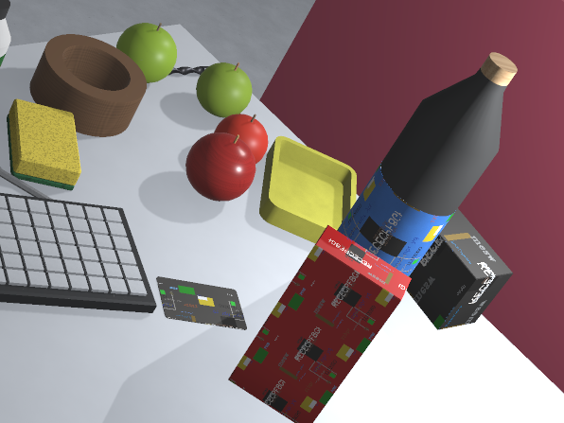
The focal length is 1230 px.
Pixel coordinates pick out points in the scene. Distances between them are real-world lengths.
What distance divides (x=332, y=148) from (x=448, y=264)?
57.3cm

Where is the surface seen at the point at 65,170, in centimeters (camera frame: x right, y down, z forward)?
(-20.9, -3.9, 119.3)

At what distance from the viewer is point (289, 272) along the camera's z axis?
1.277 m

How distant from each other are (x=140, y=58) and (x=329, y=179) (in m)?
0.262

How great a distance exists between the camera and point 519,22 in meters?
1.618

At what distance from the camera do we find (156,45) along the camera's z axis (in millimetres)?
1380

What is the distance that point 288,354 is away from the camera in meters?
1.077

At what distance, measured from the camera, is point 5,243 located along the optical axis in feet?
3.567

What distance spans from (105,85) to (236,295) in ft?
1.010

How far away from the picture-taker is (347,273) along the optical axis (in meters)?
1.020

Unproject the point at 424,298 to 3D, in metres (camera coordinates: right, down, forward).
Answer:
(0.155, 0.095, 1.332)

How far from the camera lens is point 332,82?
1.823 meters

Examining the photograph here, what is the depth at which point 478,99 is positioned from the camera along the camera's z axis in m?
1.131

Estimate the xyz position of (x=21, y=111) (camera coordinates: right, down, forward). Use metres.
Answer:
(-0.259, -0.100, 1.228)

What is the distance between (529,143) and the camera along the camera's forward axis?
5.403ft
